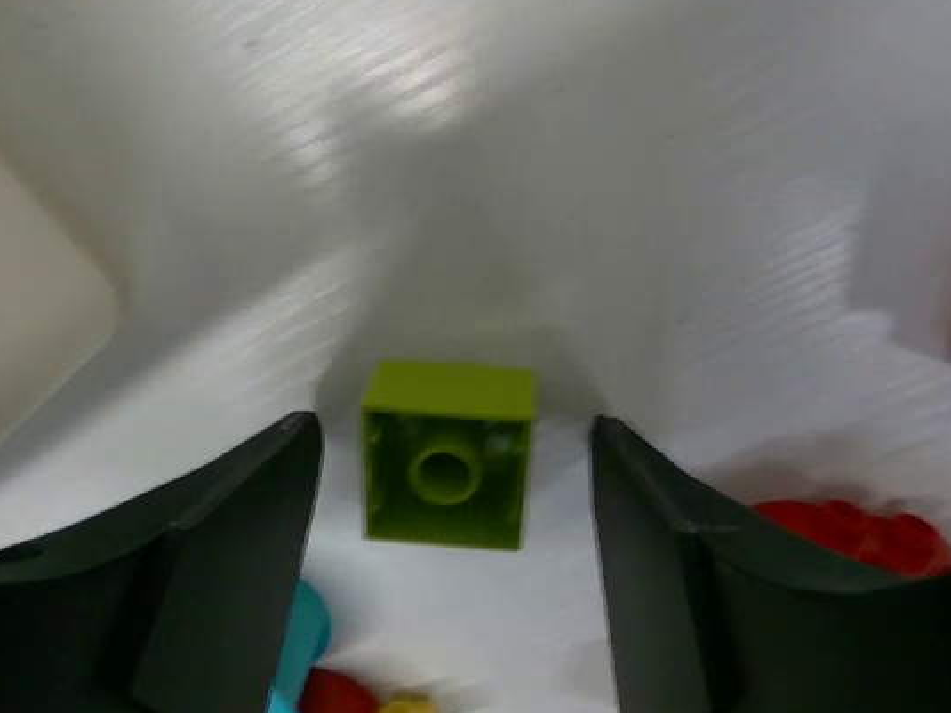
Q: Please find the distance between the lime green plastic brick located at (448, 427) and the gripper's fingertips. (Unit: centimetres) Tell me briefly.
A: 1.6 centimeters away.
